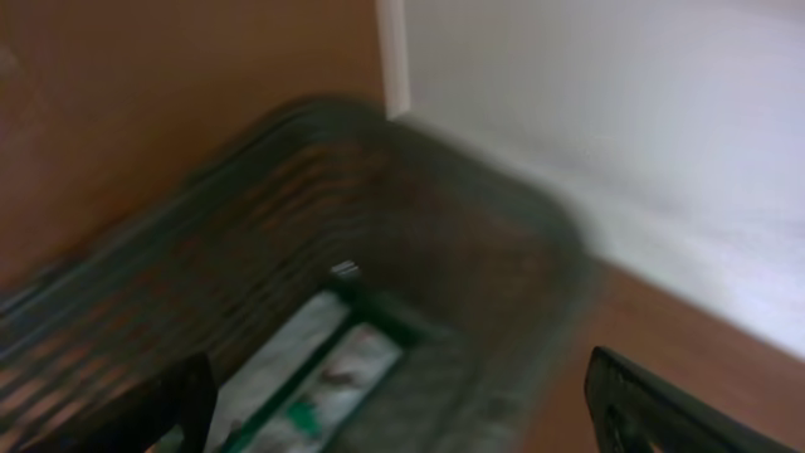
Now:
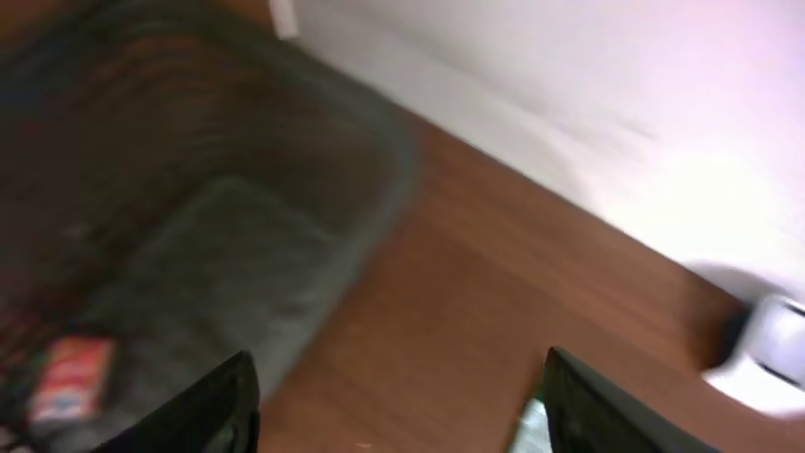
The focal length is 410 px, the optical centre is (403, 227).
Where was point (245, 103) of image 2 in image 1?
[390, 203]
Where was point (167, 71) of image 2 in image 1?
[329, 174]
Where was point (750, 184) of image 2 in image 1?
out of view
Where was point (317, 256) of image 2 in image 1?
[440, 358]
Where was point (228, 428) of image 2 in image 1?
on the gripper
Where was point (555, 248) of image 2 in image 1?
[699, 364]
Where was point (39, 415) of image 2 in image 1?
out of view
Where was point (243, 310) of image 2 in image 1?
[365, 413]
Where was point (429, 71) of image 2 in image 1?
[545, 176]
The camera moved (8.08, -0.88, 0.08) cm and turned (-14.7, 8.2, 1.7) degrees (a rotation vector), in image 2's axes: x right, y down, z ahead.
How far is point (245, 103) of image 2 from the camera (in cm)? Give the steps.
In image 1: (390, 203)
Lens distortion: small
Without the rotation = (390, 203) rotated by (14.7, -8.2, -1.7) degrees = (326, 93)
Shift in x = 326 - 245 = 81 px
Pixels from centre = 326 - 403 = -77 px
Depth = (focal length * move right - pixels from centre * move ahead) / shift = (410 * 8.08 - (-77) * 0.08) / 81 = (3312.8 - (-6.16)) / 81 = 3318.96 / 81 = 41.0 cm
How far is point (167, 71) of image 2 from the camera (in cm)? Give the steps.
In image 1: (329, 174)
Lens distortion: small
Without the rotation = (329, 174) rotated by (14.7, -8.2, -1.7) degrees = (255, 60)
Shift in x = 255 - 167 = 88 px
Pixels from centre = 255 - 403 = -148 px
Depth = (focal length * move right - pixels from centre * move ahead) / shift = (410 * 8.08 - (-148) * 0.08) / 88 = (3312.8 - (-11.84)) / 88 = 3324.64 / 88 = 37.8 cm
